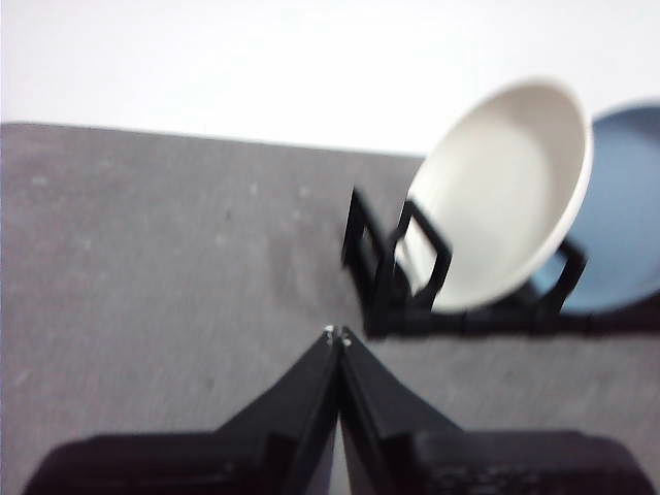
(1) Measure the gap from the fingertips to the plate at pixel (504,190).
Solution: 12.6 inches
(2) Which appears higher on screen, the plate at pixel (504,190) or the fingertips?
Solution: the plate at pixel (504,190)
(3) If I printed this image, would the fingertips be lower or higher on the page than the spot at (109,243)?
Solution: lower
